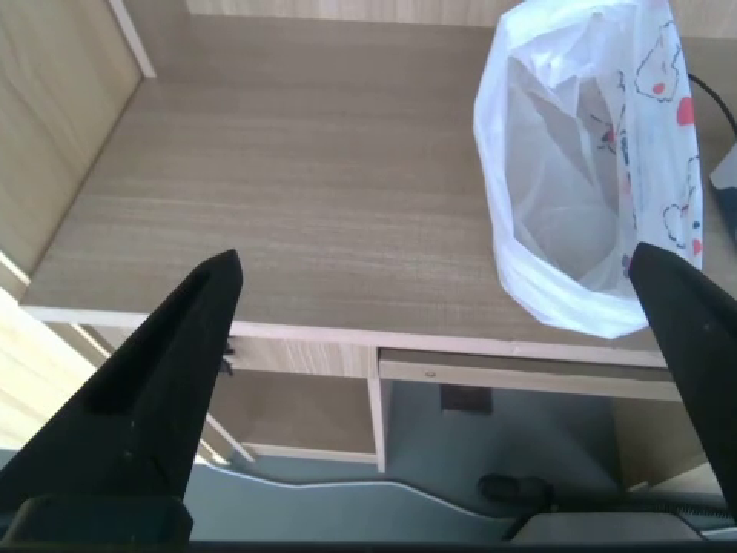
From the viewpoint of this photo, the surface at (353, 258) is 473 mm away.
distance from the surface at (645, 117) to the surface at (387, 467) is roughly 826 mm
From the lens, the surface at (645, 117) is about 443 mm away.
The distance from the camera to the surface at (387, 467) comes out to 1043 mm.
